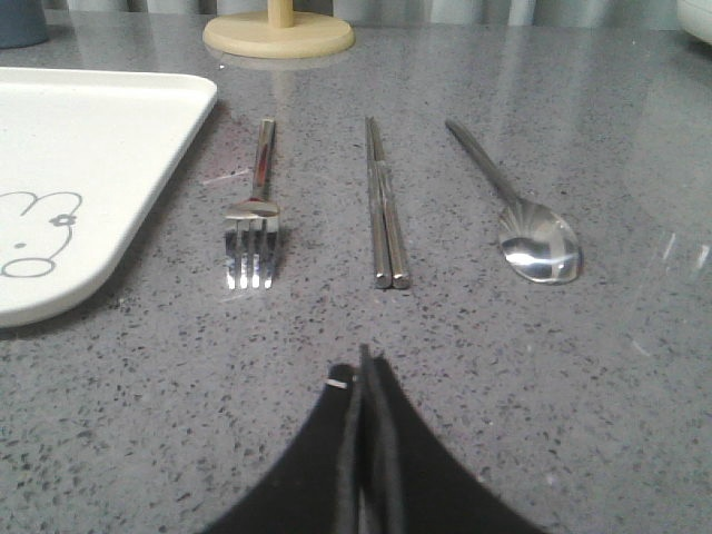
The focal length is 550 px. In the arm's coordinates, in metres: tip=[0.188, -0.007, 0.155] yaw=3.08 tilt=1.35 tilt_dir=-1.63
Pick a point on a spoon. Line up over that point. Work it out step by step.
Spoon: pixel (540, 247)
Where the gripper would land: (370, 531)
Offset right in the picture: about 0.082 m
Offset up in the picture: about 0.134 m
Picture right, in the arm's axes = (cos(yaw), sin(yaw)) = (cos(3.08), sin(3.08)) = (-0.998, 0.062)
Picture up, in the arm's axes = (-sin(yaw), cos(yaw)) = (-0.062, -0.998)
Move = offset right * picture right + offset up * picture up = 0.082 * (-0.998, 0.062) + 0.134 * (-0.062, -0.998) = (-0.090, -0.129) m
Target = tip + move = (0.188, -0.007) + (-0.090, -0.129) = (0.098, -0.136) m
Length of the move = sqrt((-0.090)^2 + (-0.129)^2) = 0.157 m
Lined up already (within 0.02 m)? 0.157 >= 0.02, so no
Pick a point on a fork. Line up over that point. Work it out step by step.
Fork: pixel (253, 217)
Where the gripper would land: (370, 531)
Offset right in the picture: about -0.046 m
Offset up in the picture: about 0.121 m
Picture right, in the arm's axes = (cos(yaw), sin(yaw)) = (cos(3.08), sin(3.08)) = (-0.998, 0.062)
Picture up, in the arm's axes = (-sin(yaw), cos(yaw)) = (-0.062, -0.998)
Move = offset right * picture right + offset up * picture up = -0.046 * (-0.998, 0.062) + 0.121 * (-0.062, -0.998) = (0.038, -0.124) m
Target = tip + move = (0.188, -0.007) + (0.038, -0.124) = (0.226, -0.131) m
Length of the move = sqrt(0.038^2 + (-0.124)^2) = 0.130 m
Lined up already (within 0.02 m)? 0.130 >= 0.02, so no
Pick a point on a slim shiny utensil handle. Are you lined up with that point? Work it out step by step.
Slim shiny utensil handle: pixel (461, 132)
Where the gripper would land: (370, 531)
Offset right in the picture: about 0.066 m
Offset up in the picture: about 0.263 m
Picture right, in the arm's axes = (cos(yaw), sin(yaw)) = (cos(3.08), sin(3.08)) = (-0.998, 0.062)
Picture up, in the arm's axes = (-sin(yaw), cos(yaw)) = (-0.062, -0.998)
Move = offset right * picture right + offset up * picture up = 0.066 * (-0.998, 0.062) + 0.263 * (-0.062, -0.998) = (-0.082, -0.258) m
Target = tip + move = (0.188, -0.007) + (-0.082, -0.258) = (0.106, -0.265) m
Length of the move = sqrt((-0.082)^2 + (-0.258)^2) = 0.271 m
Lined up (within 0.02 m)? 0.271 >= 0.02, so no
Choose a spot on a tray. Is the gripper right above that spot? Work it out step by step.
Tray: pixel (95, 141)
Where the gripper would land: (370, 531)
Offset right in the picture: about -0.160 m
Offset up in the picture: about 0.235 m
Picture right, in the arm's axes = (cos(yaw), sin(yaw)) = (cos(3.08), sin(3.08)) = (-0.998, 0.062)
Picture up, in the arm's axes = (-sin(yaw), cos(yaw)) = (-0.062, -0.998)
Move = offset right * picture right + offset up * picture up = -0.160 * (-0.998, 0.062) + 0.235 * (-0.062, -0.998) = (0.145, -0.244) m
Target = tip + move = (0.188, -0.007) + (0.145, -0.244) = (0.333, -0.251) m
Length of the move = sqrt(0.145^2 + (-0.244)^2) = 0.284 m
Lined up (within 0.02 m)? 0.284 >= 0.02, so no
